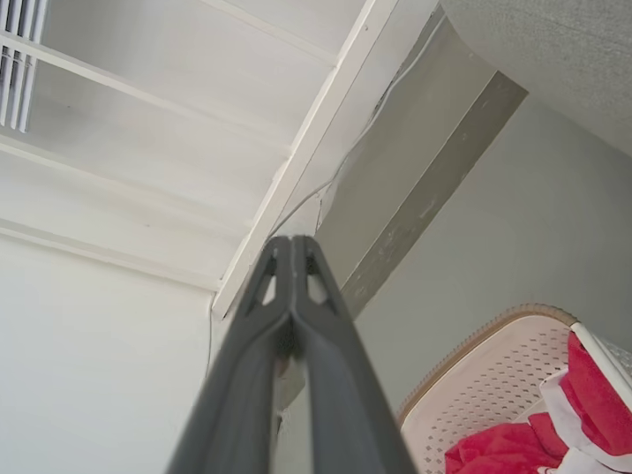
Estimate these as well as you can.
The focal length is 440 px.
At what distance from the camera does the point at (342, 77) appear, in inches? 29.3in
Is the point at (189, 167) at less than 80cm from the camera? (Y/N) N
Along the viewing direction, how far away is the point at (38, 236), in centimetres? 83.7cm
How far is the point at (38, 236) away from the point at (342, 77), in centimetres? 68.2cm
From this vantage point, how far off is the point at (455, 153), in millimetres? 716mm
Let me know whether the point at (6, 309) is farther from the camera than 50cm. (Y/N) Y
